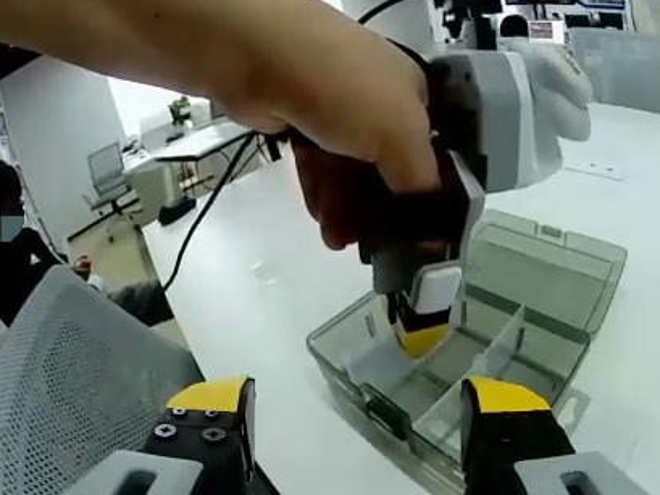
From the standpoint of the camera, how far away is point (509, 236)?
12.26 inches

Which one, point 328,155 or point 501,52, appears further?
point 328,155

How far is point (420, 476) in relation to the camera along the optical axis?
17.0cm

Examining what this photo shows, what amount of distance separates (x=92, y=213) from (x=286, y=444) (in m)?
4.609

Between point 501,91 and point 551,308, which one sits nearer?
point 501,91

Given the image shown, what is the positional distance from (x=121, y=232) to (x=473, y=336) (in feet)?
12.888

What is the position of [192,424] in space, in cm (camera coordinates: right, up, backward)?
(-3.8, -4.9, -8.0)

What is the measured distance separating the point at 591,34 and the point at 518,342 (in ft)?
3.825

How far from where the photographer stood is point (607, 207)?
33.2cm

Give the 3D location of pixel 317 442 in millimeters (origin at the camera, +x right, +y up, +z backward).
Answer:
(-10, -137, -210)

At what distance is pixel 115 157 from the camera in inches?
124.29

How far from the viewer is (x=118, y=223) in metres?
3.632

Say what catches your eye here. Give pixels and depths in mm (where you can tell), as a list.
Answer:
- grey mesh chair (63, 386)
- box (539, 321): 195 mm

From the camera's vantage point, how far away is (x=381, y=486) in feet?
0.562

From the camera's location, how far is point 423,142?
12.2 cm

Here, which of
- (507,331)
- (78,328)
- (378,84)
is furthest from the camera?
(78,328)

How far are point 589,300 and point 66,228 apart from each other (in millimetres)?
4913

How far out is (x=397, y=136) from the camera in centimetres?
11.7
